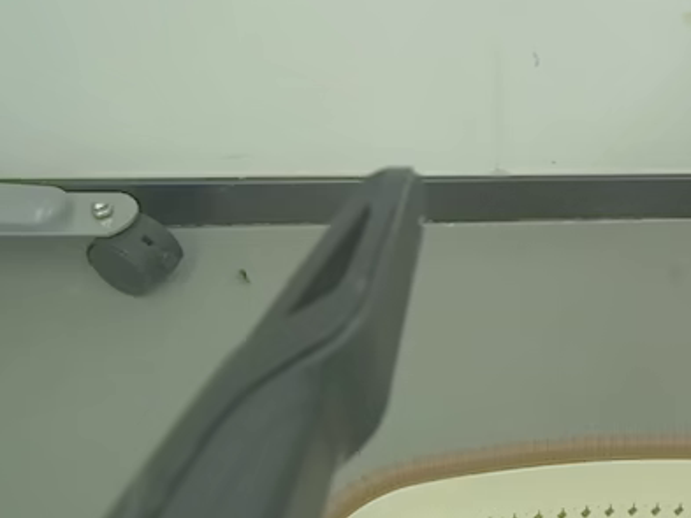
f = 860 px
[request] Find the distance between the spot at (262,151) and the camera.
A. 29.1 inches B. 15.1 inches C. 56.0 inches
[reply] A. 29.1 inches
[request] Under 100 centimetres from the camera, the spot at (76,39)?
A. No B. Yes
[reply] B. Yes
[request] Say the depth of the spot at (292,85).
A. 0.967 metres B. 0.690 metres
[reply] B. 0.690 metres
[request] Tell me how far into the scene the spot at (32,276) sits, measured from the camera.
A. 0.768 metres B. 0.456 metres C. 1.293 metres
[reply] A. 0.768 metres
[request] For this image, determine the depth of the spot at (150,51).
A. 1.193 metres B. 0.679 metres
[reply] B. 0.679 metres
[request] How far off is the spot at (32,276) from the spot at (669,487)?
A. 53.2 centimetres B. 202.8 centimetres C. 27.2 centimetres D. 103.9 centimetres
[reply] A. 53.2 centimetres
